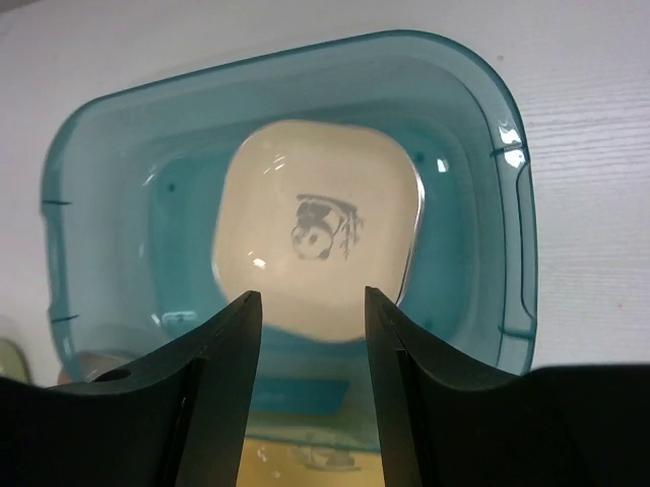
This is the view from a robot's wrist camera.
[request] how far is pixel (438, 71) from pixel (368, 391) in real life
1. 4.7 inches
2. 8.6 inches
[reply] 2.
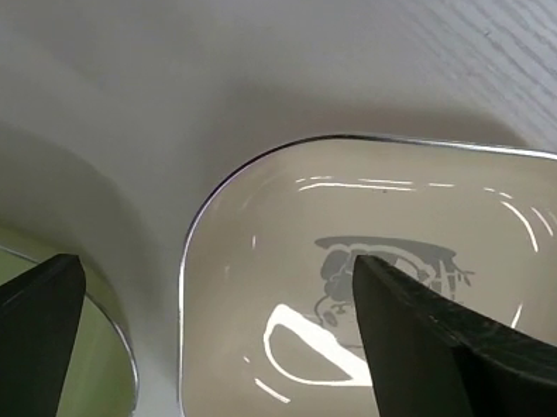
[request] how far is pixel (127, 334) from pixel (75, 162) in real life
1. 5.5 inches
2. 10.5 inches
3. 2.9 inches
[reply] 3.
